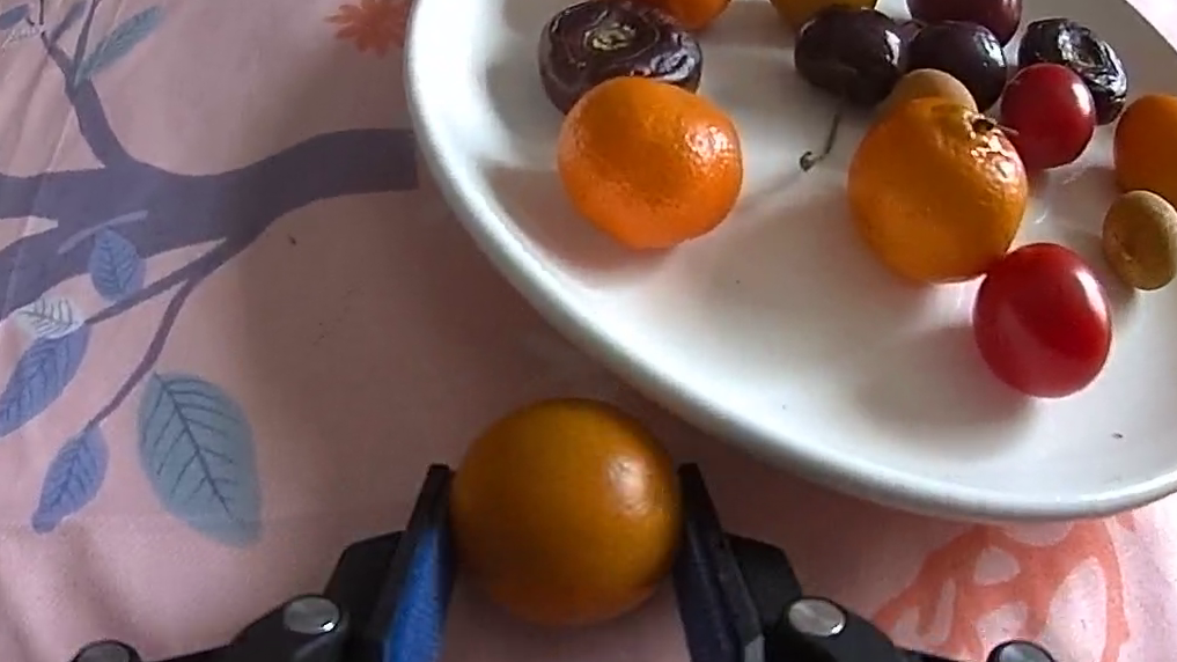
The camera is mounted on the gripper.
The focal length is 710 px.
Question: If the image centre were the origin and the x-axis pointed left, would the white plate seen at (793, 402)'s x value be negative or positive?
Answer: negative

Question: In which direction, right or left, would the white plate seen at (793, 402) travel across the frame if it were taken away from the middle?
Answer: right

